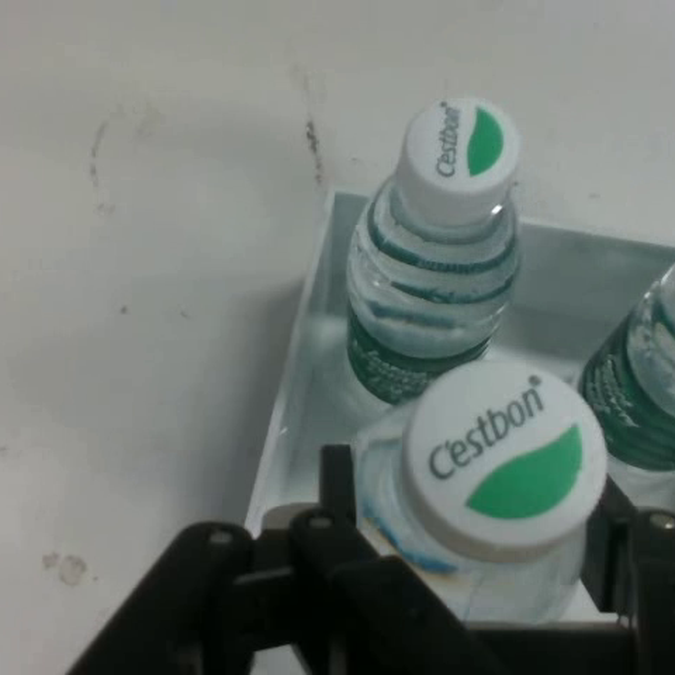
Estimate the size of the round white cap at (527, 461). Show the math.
Actual size ≈ 3.4 cm
Opposite edges: (402, 461), (605, 461)
Size in pixels = 605 − 402 = 203 px
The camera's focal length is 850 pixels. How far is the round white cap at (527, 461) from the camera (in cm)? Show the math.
Depth = focal length × actual size ÷ size in pixels = 850 × 3.4 ÷ 203 = 14.2 cm
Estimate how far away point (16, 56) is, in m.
0.493
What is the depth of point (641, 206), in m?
0.442
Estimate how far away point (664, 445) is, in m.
0.324
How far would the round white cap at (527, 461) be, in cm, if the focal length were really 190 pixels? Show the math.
Depth = focal length × actual size ÷ size in pixels = 190 × 3.4 ÷ 203 = 3.2 cm
